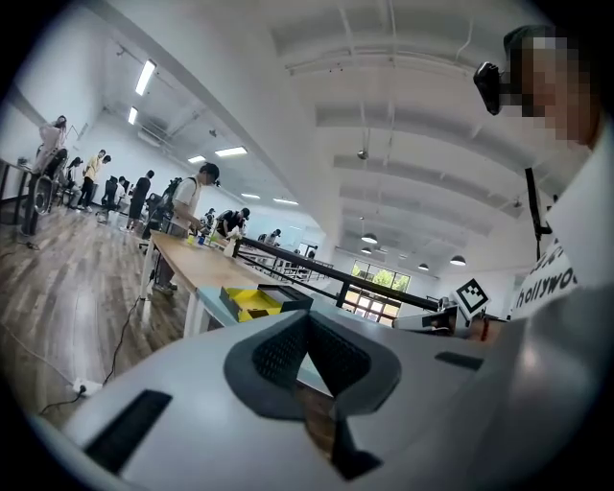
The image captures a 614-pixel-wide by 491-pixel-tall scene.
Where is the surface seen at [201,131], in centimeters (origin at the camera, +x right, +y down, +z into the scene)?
(-297.3, -317.6, 295.2)

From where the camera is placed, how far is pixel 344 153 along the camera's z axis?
3253mm

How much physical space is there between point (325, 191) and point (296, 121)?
217.7 centimetres

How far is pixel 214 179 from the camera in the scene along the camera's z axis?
1411 mm

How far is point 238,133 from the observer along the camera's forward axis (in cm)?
136.2

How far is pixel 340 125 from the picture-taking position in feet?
7.255

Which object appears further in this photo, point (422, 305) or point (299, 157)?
point (299, 157)

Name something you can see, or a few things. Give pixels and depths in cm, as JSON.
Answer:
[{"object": "yellow tray", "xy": [251, 302], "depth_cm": 61.9}]

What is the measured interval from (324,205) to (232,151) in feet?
9.411

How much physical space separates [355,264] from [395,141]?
4840mm

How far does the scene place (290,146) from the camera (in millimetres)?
2047

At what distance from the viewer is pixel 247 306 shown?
57.0cm

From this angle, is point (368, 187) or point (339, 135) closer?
point (339, 135)

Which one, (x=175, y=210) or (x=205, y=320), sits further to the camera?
(x=175, y=210)

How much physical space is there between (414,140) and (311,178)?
2289 millimetres

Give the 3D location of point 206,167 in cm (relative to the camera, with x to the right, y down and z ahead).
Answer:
(-110.5, -84.4, 130.5)

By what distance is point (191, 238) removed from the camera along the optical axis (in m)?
1.273

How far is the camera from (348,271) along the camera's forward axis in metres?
6.052
